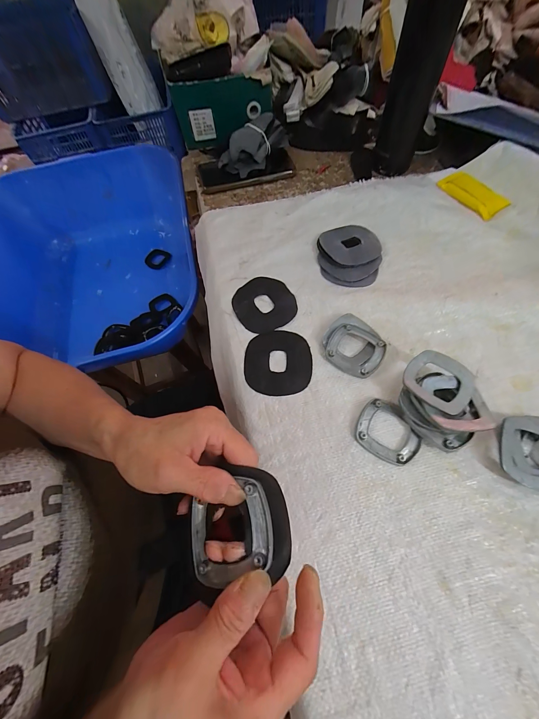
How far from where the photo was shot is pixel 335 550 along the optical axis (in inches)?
9.44

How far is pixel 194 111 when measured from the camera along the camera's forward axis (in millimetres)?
471

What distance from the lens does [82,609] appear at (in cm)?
23.1

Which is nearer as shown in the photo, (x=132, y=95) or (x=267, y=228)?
(x=267, y=228)

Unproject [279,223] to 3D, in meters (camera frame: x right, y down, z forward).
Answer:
(0.015, -0.209, 0.425)

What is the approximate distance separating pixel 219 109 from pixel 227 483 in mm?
603

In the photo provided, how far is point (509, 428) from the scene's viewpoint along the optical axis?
0.857 feet

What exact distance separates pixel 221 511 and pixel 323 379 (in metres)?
0.173

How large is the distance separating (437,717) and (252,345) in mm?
331

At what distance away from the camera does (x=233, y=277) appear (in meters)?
0.381

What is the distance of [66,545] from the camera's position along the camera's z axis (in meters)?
0.222

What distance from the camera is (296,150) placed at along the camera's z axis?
53.2 cm

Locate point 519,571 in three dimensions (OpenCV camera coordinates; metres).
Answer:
(0.206, 0.174, 0.227)

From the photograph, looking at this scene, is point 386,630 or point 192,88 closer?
point 386,630

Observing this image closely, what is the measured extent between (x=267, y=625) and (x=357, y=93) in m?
0.788

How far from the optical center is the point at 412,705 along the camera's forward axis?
0.197m

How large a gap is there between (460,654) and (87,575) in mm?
294

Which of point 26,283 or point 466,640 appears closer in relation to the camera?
point 466,640

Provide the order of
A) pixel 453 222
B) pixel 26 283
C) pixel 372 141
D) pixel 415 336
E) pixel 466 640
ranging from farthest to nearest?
pixel 26 283, pixel 372 141, pixel 453 222, pixel 415 336, pixel 466 640

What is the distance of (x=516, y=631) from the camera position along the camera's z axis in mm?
210

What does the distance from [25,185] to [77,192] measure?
0.106 metres

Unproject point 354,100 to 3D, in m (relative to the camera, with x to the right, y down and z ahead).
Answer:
(0.165, -0.504, 0.536)

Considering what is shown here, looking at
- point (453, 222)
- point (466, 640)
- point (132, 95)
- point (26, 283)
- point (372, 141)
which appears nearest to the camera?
point (466, 640)
